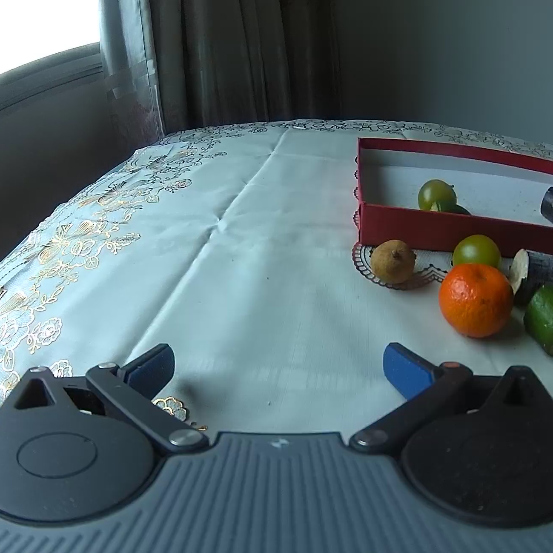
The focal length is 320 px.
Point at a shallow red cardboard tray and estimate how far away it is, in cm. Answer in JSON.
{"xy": [502, 187], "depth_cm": 30.2}
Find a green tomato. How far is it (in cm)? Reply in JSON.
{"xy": [478, 248], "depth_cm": 17.4}
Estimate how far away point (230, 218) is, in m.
0.285
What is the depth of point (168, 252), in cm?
25.0
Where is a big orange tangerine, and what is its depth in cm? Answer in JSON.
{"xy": [476, 296], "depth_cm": 14.4}
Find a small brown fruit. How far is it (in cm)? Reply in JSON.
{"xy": [393, 259], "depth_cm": 18.5}
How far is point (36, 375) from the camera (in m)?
0.078
